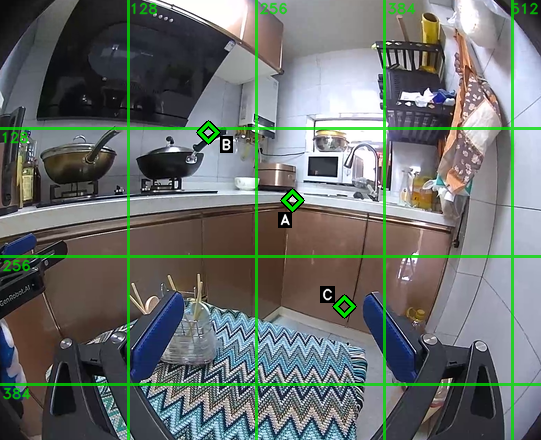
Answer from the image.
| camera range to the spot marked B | 53 inches |
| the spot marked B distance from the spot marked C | 55 inches |
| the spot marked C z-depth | 42 inches |
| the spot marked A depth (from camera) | 47 inches |
